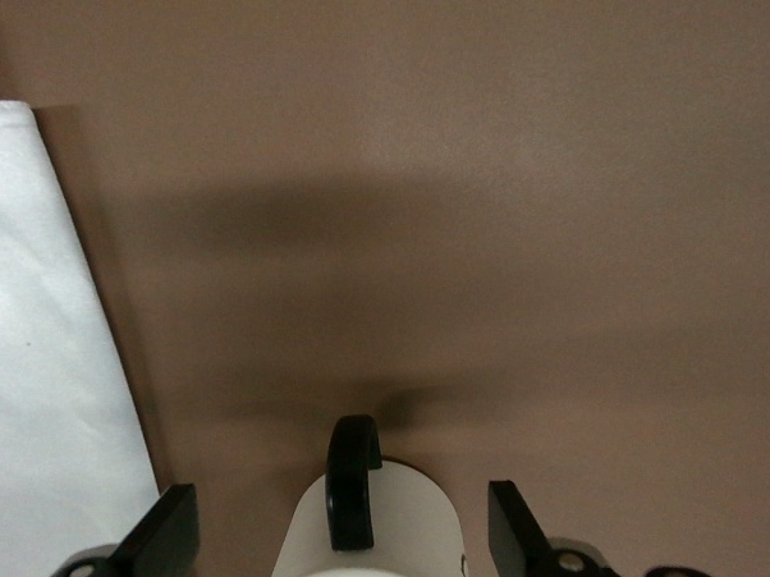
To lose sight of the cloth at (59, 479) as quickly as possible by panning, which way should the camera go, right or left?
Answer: right
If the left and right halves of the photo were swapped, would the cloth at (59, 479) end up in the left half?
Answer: no
